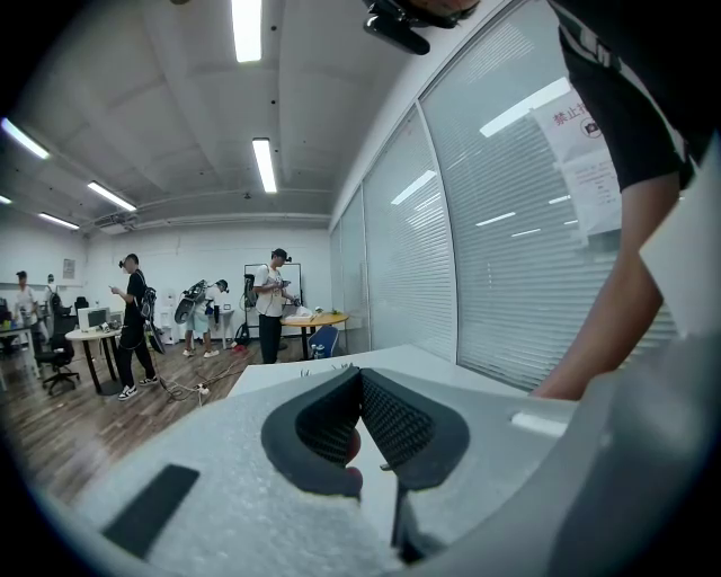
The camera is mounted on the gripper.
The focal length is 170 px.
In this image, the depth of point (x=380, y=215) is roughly 57.5 in.
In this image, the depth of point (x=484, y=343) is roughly 23.5 in.
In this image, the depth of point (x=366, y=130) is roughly 62.6 in.
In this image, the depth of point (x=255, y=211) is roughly 135.3 in.
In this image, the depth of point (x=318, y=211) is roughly 152.1 in.
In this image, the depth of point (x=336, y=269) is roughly 128.8 in.
